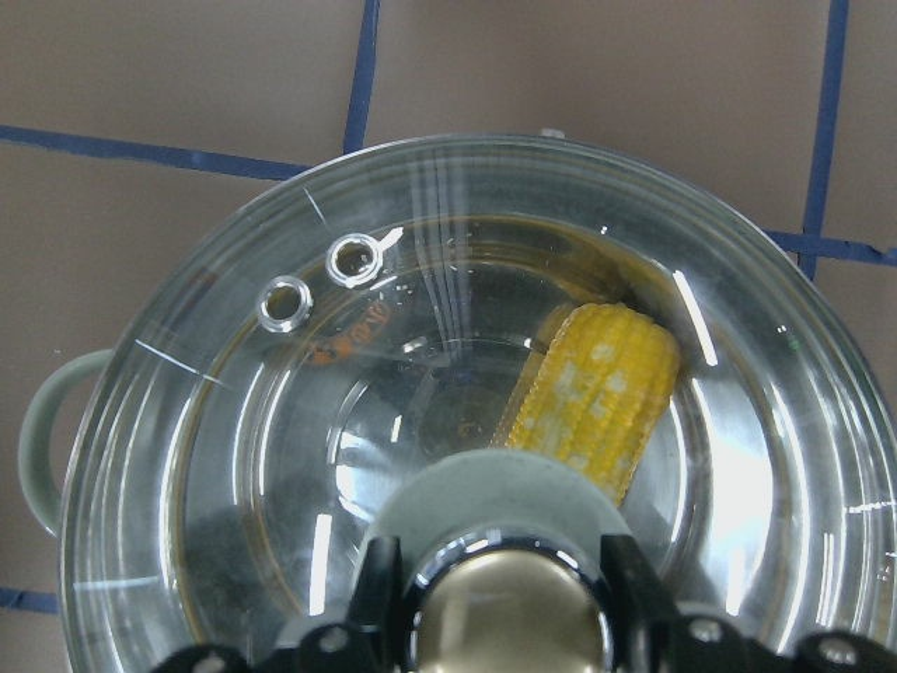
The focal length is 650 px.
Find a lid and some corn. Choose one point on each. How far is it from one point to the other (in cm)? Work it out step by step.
Lid: at (338, 344), depth ≈ 25.9 cm
Corn: at (599, 393), depth ≈ 24.0 cm
Difference across the image ≈ 10.1 cm
Depth difference = 25.9 - 24.0 = 1.9 cm
Total distance = sqrt(difference across the image^2 + depth difference^2) = sqrt(10.1^2 + 1.9^2) = 10.3 cm
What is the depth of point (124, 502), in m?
0.195
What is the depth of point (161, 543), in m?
0.204
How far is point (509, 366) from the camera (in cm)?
28.9
